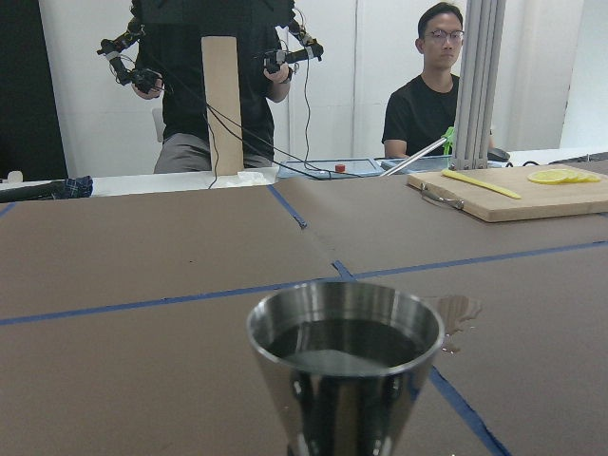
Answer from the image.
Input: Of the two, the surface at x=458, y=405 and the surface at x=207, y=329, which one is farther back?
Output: surface at x=207, y=329
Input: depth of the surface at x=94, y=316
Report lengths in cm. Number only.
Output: 35.9
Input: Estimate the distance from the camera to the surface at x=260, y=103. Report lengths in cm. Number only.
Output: 168.6
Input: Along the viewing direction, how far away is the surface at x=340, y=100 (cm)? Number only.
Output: 272.7
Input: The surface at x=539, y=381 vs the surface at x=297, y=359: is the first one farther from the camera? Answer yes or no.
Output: yes
